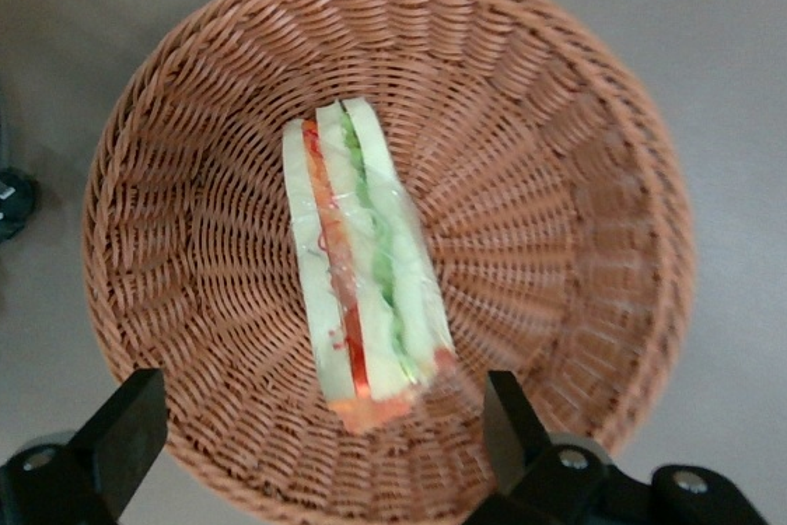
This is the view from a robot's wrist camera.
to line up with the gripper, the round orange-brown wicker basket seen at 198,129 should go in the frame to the right.
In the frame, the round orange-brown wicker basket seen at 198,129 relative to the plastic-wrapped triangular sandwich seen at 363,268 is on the left.
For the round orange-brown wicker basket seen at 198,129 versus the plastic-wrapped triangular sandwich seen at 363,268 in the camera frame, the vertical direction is up.
